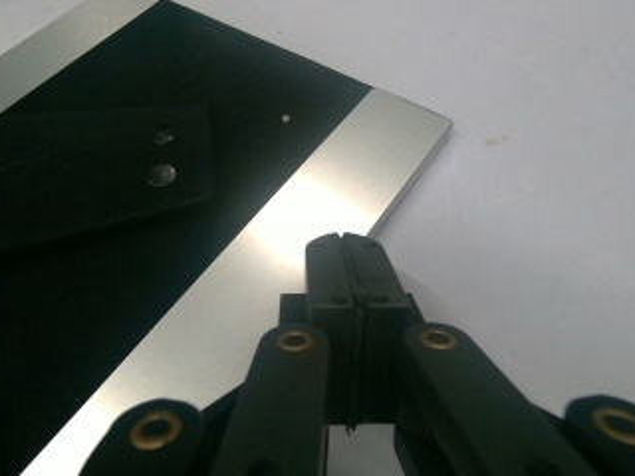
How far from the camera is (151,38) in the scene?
16.7 cm

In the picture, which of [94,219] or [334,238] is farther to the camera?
[94,219]

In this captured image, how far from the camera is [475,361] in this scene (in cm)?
6.4

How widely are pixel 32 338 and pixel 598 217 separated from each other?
15.8 centimetres

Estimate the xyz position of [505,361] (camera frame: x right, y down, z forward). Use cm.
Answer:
(4.6, 3.0, 10.7)

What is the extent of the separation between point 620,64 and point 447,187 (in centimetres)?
8.8

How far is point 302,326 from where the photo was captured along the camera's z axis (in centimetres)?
7.3

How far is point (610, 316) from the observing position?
0.112m

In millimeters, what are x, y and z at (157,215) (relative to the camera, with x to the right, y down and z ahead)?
(-46, -7, 122)

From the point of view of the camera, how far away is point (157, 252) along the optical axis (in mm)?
118

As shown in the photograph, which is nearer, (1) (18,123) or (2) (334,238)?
(2) (334,238)

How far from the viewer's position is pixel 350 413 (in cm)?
7.7

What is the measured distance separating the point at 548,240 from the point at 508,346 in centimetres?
3.4

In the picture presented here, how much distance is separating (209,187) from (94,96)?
6.5 cm

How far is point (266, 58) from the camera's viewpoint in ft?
0.524

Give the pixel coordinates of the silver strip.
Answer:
(280, 258)

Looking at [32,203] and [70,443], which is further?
[32,203]

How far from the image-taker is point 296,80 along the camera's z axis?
15.4 cm
